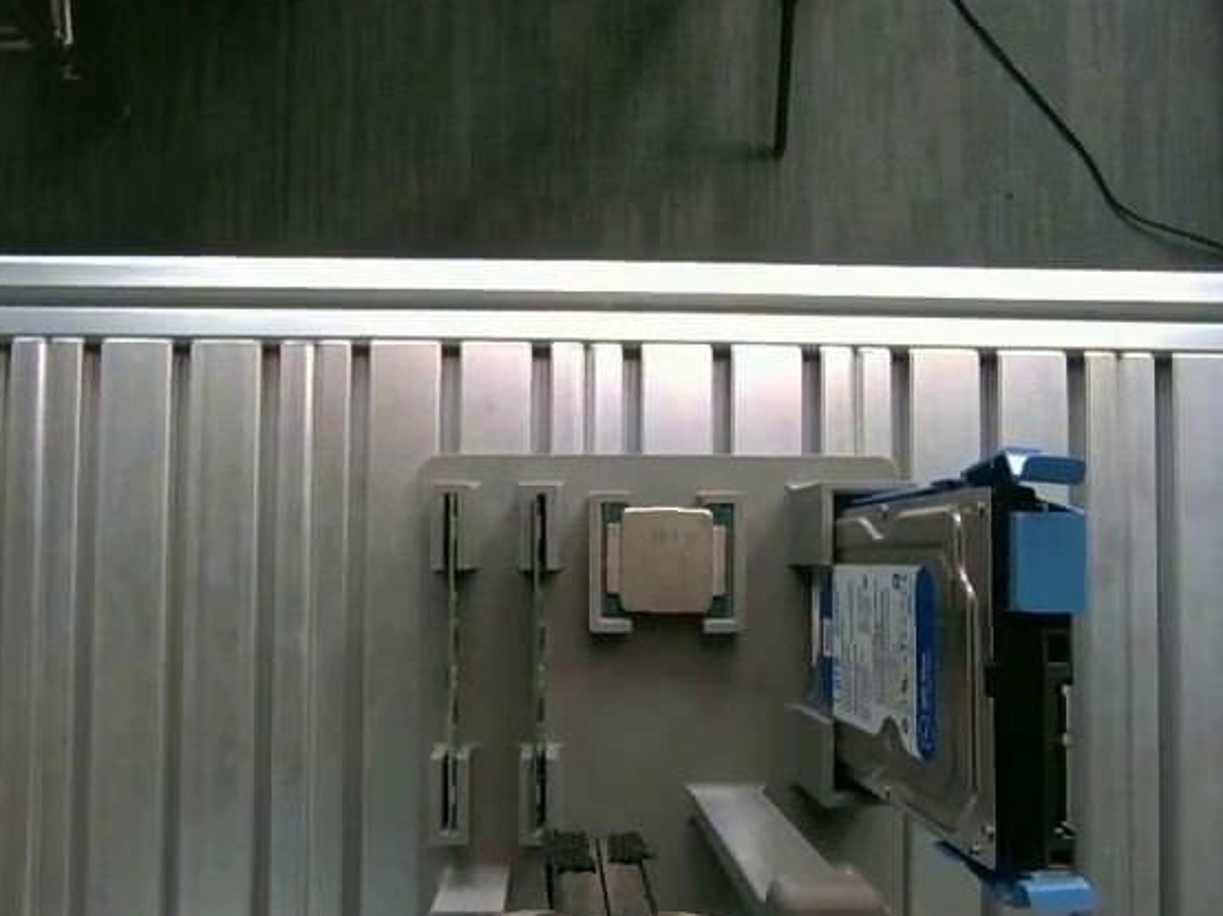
Prompt: Across the image, toward the square silver chip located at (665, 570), which way does the hard drive need to go? Left or right?
Response: left

Prompt: From what you can see, is the square silver chip too wide to fit between fingers opened to 8 centimeters?
Response: no

